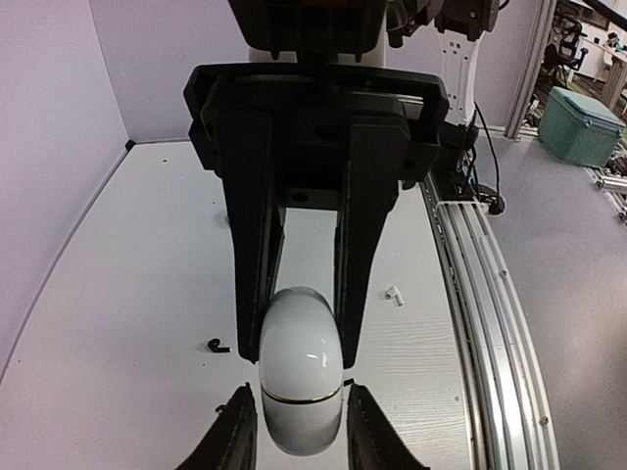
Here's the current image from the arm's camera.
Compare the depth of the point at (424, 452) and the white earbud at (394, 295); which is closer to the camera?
The point at (424, 452)
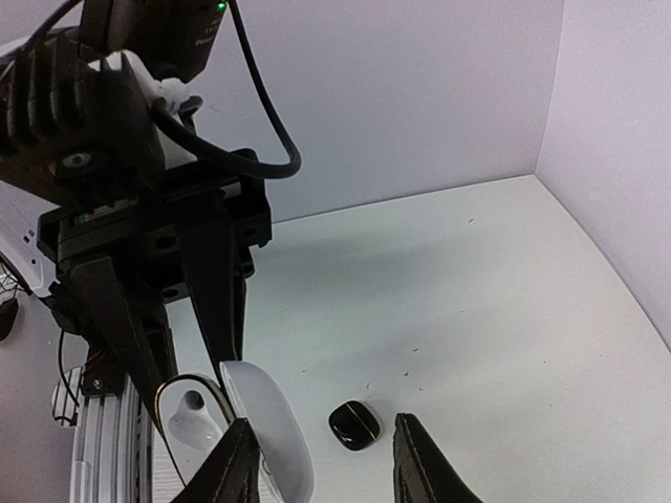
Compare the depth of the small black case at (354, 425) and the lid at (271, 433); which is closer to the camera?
The lid
